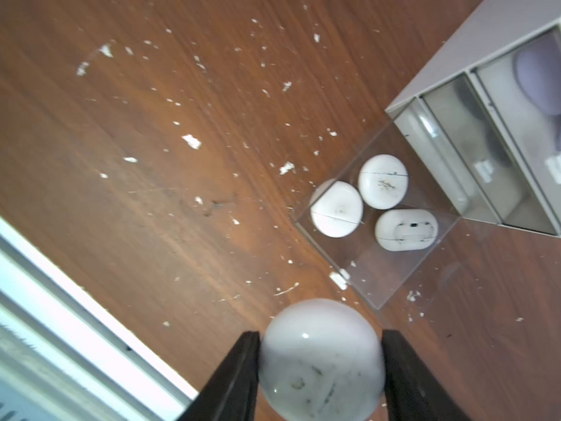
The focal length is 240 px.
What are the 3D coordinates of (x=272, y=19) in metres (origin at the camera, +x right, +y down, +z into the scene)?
(-0.006, -0.167, 0.224)

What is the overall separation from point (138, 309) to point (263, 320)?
113 mm

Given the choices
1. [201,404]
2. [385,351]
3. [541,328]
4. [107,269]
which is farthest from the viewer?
[541,328]

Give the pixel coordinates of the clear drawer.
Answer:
[390, 280]

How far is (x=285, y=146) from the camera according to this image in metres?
0.234

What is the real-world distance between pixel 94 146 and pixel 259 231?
0.492 ft

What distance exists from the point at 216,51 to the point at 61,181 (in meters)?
0.162

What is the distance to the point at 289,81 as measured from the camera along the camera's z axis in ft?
0.754

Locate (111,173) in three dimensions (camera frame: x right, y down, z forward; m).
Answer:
(-0.140, -0.029, 0.218)

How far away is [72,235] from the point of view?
21.9 centimetres

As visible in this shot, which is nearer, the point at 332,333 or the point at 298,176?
the point at 332,333

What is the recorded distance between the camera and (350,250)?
252mm

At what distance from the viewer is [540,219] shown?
0.541 ft

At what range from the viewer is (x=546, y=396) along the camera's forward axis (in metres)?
0.319

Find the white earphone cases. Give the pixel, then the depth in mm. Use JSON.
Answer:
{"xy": [383, 181], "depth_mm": 221}

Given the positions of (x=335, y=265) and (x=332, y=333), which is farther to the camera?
(x=335, y=265)

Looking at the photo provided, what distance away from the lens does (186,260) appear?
0.231 metres

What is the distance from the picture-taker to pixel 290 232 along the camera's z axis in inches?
9.53

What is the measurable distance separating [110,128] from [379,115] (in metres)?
0.251
